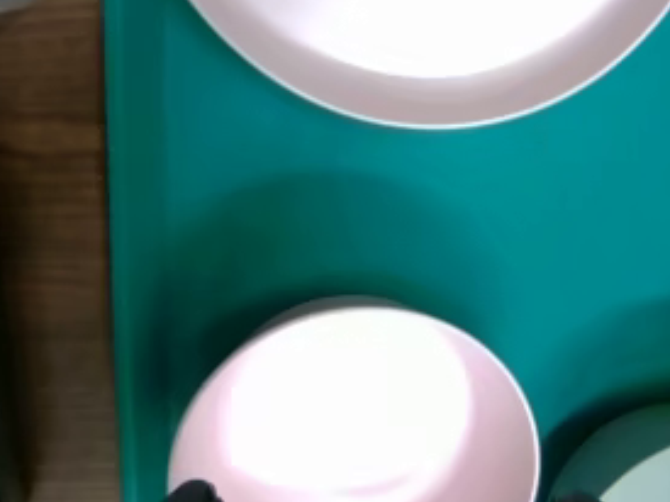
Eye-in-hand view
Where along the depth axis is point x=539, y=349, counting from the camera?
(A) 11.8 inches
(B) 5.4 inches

(A) 11.8 inches

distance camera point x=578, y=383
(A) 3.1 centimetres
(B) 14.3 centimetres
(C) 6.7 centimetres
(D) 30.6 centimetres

(D) 30.6 centimetres

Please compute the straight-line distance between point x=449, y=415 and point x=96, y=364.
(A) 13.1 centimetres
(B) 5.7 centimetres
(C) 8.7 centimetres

(A) 13.1 centimetres

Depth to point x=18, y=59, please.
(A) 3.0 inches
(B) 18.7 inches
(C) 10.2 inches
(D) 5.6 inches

(C) 10.2 inches

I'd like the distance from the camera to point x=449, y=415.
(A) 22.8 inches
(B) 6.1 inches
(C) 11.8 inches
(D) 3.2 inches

(C) 11.8 inches

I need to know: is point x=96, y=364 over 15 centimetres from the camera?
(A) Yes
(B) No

(A) Yes

